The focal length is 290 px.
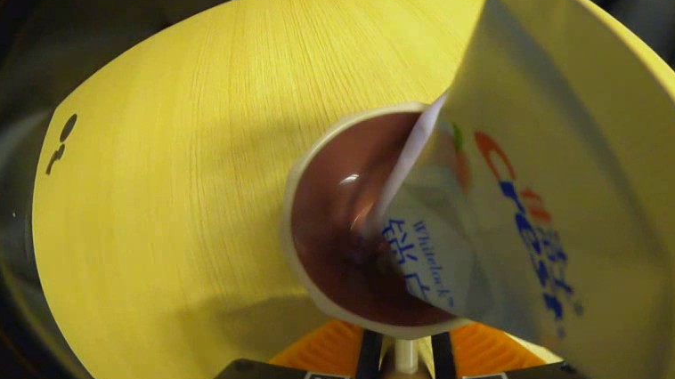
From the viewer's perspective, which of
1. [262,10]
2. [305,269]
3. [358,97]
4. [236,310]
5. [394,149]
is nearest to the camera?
[305,269]

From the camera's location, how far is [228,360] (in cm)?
15.6

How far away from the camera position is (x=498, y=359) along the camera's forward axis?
63mm

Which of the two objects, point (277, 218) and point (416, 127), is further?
point (277, 218)

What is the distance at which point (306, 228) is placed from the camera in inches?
3.69

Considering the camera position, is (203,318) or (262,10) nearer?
(203,318)

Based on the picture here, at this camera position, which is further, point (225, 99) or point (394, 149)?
point (225, 99)

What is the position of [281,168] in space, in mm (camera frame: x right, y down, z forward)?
(-40, -16, 199)

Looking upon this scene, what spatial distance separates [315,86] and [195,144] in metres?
0.115

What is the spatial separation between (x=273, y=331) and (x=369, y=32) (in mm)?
298

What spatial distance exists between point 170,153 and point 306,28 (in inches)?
7.57

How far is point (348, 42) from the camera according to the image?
0.240 m

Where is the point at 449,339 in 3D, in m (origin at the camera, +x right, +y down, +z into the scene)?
(0.035, 0.060, 0.081)

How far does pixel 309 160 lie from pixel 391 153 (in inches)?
1.36

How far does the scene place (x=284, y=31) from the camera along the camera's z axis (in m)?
0.259

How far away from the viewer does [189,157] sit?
216 mm

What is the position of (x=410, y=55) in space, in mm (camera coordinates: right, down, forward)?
(59, -137, 225)

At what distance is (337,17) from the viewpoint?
0.259 metres

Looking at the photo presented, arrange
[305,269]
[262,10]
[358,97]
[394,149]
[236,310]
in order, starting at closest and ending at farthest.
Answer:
[305,269]
[394,149]
[236,310]
[358,97]
[262,10]

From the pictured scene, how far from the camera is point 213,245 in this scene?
18.6cm

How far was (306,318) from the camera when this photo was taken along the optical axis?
6.35 inches

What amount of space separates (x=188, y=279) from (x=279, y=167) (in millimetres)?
117

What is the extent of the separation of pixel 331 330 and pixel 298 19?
0.324 m
